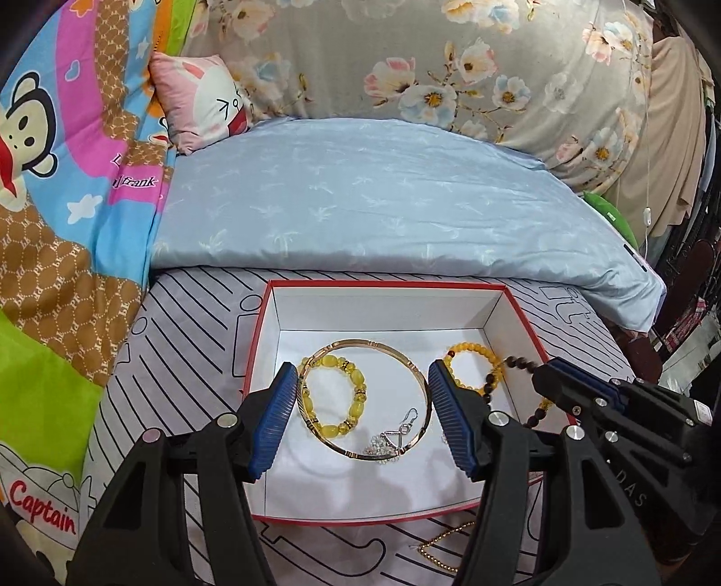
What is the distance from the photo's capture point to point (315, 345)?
0.257 m

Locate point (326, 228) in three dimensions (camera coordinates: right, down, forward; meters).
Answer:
(-0.044, -0.082, 0.345)

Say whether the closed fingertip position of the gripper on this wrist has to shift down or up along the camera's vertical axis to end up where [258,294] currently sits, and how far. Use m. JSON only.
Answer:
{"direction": "up", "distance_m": 0.033}

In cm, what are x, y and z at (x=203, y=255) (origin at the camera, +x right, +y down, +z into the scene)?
(-19.2, -4.5, 29.8)

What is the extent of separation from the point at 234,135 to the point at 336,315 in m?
0.815

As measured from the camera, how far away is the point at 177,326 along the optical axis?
24.9 cm

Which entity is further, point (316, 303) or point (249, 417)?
point (316, 303)

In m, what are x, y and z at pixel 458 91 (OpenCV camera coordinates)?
(0.364, -0.746, 0.782)

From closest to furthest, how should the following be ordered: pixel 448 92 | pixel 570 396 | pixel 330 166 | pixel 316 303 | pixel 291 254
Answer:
pixel 570 396
pixel 316 303
pixel 291 254
pixel 330 166
pixel 448 92

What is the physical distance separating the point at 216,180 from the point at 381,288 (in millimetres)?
406

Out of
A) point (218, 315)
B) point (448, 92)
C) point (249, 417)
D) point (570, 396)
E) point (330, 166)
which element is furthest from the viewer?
point (448, 92)

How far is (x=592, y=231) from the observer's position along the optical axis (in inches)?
22.17

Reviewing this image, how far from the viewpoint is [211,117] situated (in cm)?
59.0

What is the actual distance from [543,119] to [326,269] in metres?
1.119

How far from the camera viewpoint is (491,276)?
1.177 feet

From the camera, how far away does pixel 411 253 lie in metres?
0.331

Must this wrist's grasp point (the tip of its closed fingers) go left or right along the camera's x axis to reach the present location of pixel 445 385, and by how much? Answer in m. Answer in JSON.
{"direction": "right", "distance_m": 0.032}

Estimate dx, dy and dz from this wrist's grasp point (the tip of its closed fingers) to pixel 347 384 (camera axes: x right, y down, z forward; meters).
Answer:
(-0.011, 0.043, 0.098)

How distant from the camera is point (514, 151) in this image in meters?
0.920

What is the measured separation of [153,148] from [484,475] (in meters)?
0.691

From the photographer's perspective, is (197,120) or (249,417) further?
(197,120)

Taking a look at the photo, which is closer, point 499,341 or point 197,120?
point 499,341

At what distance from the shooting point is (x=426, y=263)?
333 millimetres

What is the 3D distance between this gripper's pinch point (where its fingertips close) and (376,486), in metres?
0.114

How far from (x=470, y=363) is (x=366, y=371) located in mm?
105

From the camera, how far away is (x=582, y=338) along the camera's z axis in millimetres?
290

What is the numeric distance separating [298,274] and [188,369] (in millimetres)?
168
